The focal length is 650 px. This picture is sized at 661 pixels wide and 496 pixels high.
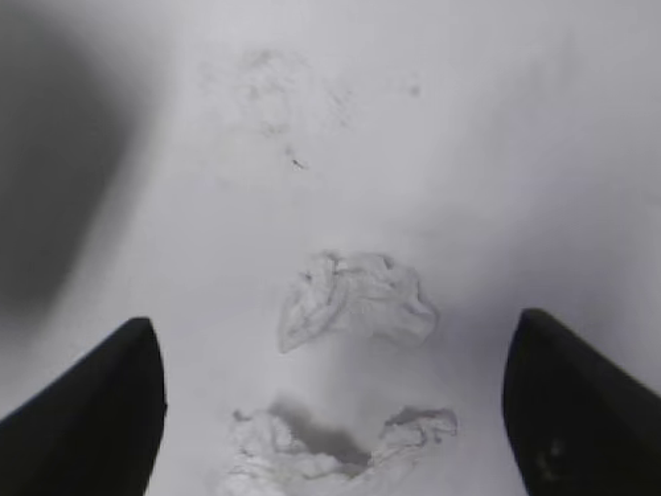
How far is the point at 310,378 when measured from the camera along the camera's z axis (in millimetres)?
277

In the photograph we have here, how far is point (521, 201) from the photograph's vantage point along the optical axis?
262 mm

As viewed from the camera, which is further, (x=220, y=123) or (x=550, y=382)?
(x=220, y=123)

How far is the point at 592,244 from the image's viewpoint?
0.261m

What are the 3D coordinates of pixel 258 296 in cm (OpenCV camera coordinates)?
(-3.0, 2.1, 27.6)

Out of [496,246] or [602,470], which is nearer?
[602,470]

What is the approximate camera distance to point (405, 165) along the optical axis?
26.4 centimetres

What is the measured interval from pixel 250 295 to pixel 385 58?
0.370ft

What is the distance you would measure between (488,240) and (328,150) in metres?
0.075

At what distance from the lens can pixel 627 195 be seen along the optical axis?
258 mm

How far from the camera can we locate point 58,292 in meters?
0.284

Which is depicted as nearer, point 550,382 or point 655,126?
point 550,382

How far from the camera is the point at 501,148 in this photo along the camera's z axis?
260mm

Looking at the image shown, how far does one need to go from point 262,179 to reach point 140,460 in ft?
0.565

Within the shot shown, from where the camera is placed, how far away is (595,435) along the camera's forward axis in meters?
0.086

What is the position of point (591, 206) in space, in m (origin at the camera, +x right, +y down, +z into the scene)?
(0.105, -0.017, 0.260)

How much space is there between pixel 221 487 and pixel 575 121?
21.4 cm

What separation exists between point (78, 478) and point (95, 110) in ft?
0.711

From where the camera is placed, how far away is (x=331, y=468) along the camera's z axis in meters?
0.277

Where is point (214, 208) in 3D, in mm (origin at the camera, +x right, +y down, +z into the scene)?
(-49, -17, 273)
